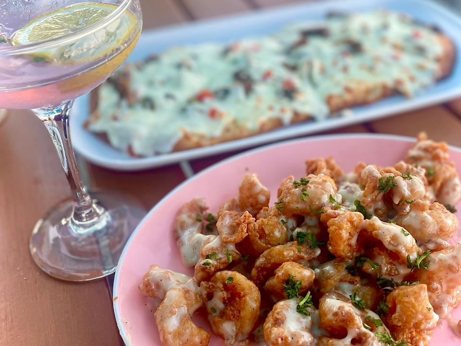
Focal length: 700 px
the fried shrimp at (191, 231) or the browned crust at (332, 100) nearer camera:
the fried shrimp
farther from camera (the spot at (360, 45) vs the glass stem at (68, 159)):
the spot at (360, 45)
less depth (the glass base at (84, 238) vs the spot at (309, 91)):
the glass base at (84, 238)
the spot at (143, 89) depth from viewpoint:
55.0 centimetres
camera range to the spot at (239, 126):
51.6 centimetres
